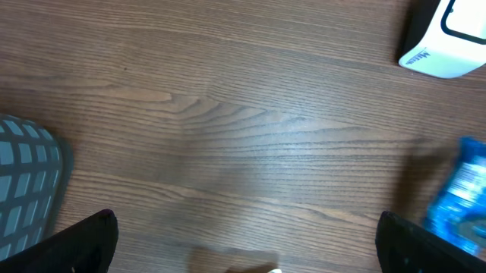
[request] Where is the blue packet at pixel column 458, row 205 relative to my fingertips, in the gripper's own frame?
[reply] 24.0 cm right, then 11.7 cm down, then 14.2 cm forward.
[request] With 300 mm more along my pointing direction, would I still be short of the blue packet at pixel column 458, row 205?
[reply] No.
